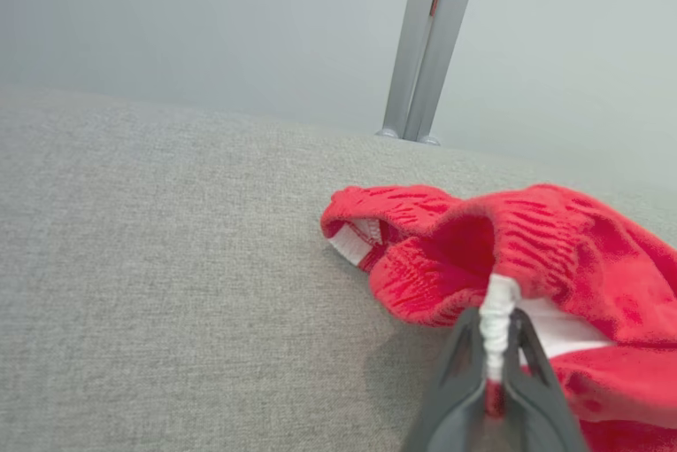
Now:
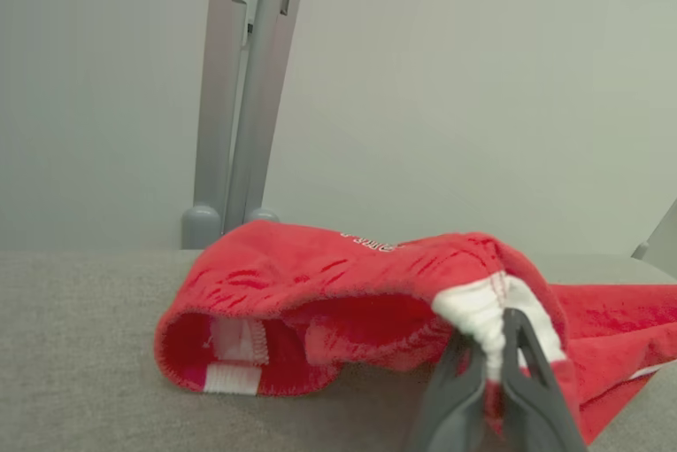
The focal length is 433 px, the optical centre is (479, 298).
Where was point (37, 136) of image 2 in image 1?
[286, 64]
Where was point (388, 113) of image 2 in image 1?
[538, 58]
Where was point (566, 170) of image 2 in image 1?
out of view
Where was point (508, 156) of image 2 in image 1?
[642, 105]
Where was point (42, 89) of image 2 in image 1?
[294, 28]
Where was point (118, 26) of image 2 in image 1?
out of view
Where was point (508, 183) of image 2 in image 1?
[639, 132]
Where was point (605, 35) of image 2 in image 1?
out of view
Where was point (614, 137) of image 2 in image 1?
out of view
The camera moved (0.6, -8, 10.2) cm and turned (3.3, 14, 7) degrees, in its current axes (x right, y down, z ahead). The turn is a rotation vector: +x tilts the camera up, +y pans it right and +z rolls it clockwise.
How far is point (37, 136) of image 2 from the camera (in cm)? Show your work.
Match in image 1: (286, 64)
Lens distortion: too large to triangulate
Depth ≈ 38.9 cm
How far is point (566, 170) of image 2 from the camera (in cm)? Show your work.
Match in image 1: out of view, so can't triangulate
Depth ≈ 82.4 cm
